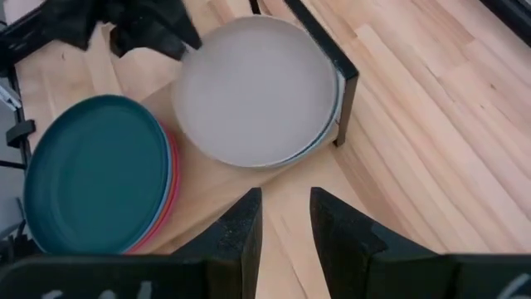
**Question:** Robot self-check: advance 40 centimetres in gripper direction; still short of the teal plate at 98,174?
**Answer:** nope

**Question:** I need to center on the teal plate at 98,174. Shift left or right?
**Answer:** left

